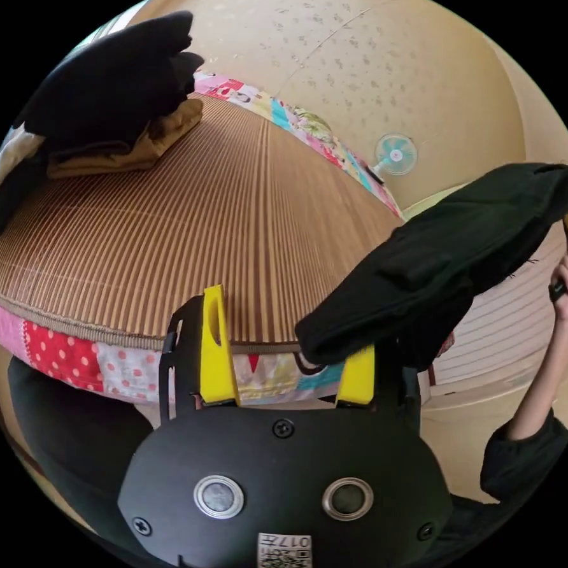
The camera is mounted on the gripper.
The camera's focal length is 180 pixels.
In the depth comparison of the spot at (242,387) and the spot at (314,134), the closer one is the spot at (242,387).
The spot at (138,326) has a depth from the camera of 13.9 cm.
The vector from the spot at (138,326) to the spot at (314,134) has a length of 122.2 cm.
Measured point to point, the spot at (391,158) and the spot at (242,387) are 172.0 cm apart.
